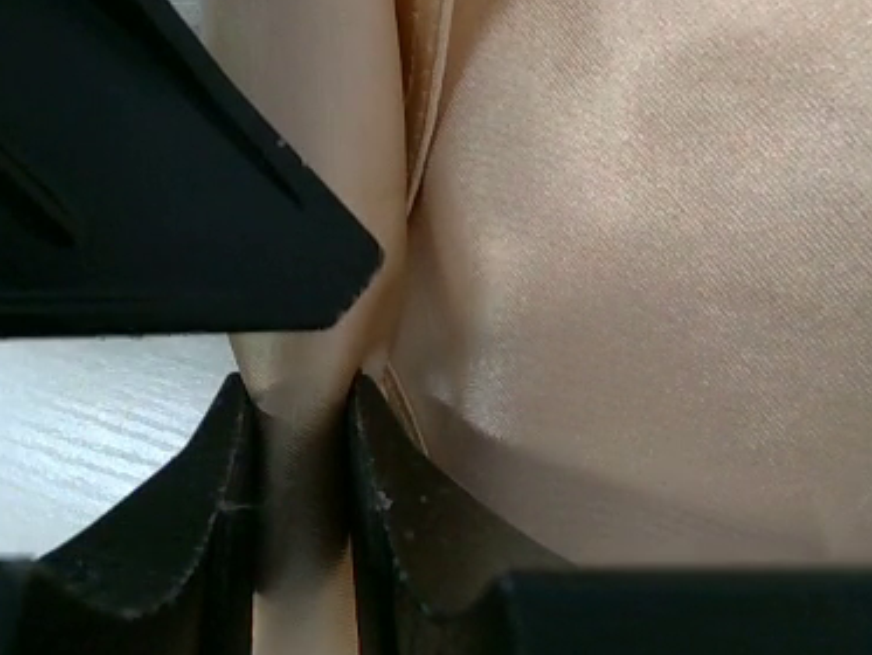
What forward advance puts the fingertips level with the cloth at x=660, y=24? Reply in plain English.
2.0 cm or so.
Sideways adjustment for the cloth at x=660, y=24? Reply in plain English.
4.6 cm right or so.
